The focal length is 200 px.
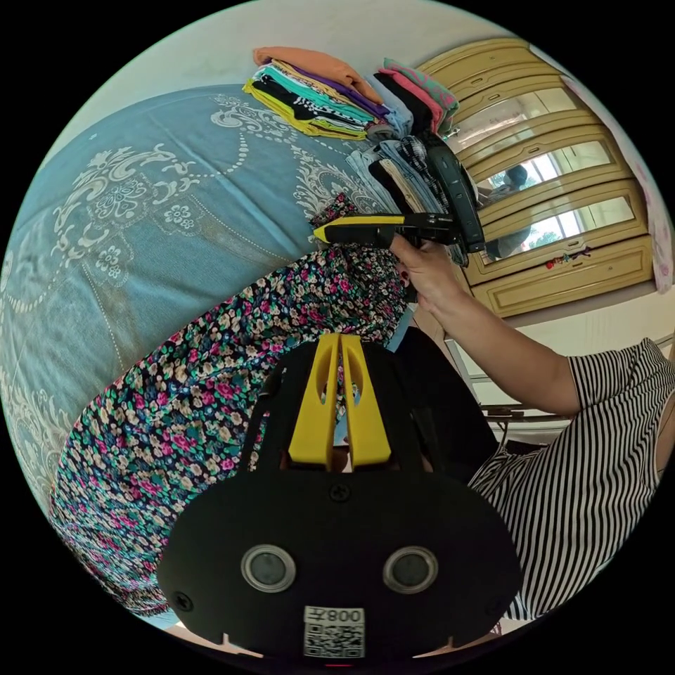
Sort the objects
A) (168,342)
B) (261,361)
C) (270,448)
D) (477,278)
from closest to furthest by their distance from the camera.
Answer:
(270,448), (168,342), (261,361), (477,278)

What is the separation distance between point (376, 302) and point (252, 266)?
0.249 m

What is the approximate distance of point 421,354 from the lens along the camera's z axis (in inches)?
18.91

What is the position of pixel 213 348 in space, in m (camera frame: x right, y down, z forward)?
(-0.161, 0.006, 0.217)

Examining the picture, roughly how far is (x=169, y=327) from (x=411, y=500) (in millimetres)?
308

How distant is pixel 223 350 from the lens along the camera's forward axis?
225 mm

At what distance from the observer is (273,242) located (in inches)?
12.46

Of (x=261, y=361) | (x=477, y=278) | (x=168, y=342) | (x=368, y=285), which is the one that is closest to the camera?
(x=168, y=342)

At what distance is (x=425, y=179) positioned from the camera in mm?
428

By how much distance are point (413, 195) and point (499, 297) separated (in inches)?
61.87

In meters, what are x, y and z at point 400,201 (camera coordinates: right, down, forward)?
(0.187, -0.454, 0.519)

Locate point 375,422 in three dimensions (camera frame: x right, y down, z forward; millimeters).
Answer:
(13, 31, 73)

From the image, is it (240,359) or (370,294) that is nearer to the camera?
(240,359)

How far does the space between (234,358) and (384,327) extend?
0.286m

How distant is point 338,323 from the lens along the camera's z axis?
1.093 ft

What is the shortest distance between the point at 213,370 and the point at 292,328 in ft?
0.420

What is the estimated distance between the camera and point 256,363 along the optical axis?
0.251m

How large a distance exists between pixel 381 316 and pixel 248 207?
0.340 m

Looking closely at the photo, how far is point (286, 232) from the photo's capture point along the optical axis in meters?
0.334

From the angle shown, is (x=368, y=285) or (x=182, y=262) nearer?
(x=182, y=262)

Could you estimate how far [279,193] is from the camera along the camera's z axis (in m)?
0.333

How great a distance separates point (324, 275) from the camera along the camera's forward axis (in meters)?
0.338
